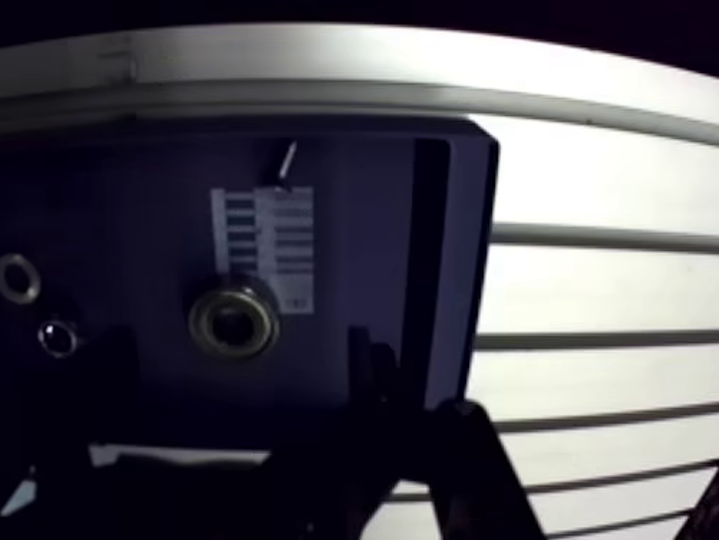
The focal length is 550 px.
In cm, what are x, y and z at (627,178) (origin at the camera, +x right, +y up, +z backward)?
(10.7, 3.7, -19.9)

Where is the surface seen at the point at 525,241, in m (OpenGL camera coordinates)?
(0.066, 0.011, -0.213)

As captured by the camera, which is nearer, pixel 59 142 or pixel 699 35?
pixel 59 142

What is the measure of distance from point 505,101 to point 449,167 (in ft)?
0.152

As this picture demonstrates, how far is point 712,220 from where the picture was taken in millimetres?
209

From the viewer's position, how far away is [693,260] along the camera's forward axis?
218 mm

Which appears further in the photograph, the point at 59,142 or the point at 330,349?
the point at 330,349

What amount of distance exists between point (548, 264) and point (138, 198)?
16.0cm

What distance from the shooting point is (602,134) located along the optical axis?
191 millimetres

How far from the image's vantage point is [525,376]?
239mm

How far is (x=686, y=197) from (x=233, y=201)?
185mm

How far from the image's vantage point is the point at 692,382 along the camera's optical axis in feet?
0.824

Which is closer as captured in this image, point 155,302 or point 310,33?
point 310,33

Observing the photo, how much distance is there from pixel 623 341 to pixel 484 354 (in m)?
0.072

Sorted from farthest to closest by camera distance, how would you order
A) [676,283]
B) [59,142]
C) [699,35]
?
1. [676,283]
2. [699,35]
3. [59,142]

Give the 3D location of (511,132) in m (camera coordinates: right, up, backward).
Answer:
(0.055, 0.050, -0.190)

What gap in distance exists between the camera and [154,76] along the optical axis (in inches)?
6.78

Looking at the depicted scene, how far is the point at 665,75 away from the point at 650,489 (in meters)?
0.247

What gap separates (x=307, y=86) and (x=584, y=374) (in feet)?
0.582

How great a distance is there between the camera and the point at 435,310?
18.7cm

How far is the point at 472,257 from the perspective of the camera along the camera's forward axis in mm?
178

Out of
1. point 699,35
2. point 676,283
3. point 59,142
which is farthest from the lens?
point 676,283

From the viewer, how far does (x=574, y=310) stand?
0.224 meters
